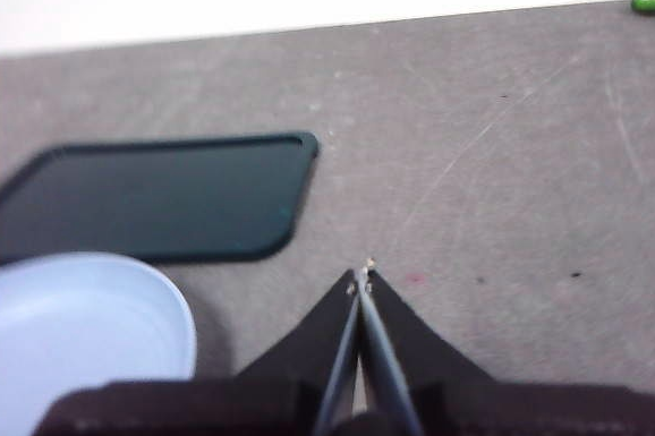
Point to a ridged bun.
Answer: I can't find the ridged bun in this picture.
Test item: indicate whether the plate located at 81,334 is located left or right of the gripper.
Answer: Left.
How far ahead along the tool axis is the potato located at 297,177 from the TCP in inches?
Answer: I can't see the potato here.
